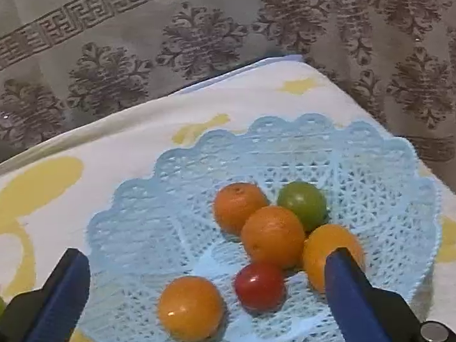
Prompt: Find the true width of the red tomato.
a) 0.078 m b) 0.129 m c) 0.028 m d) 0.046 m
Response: c) 0.028 m

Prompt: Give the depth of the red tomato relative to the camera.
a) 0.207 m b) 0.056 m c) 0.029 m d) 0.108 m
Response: a) 0.207 m

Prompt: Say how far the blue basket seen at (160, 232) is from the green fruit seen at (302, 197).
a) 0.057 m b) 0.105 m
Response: b) 0.105 m

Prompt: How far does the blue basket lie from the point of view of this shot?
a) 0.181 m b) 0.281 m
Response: b) 0.281 m

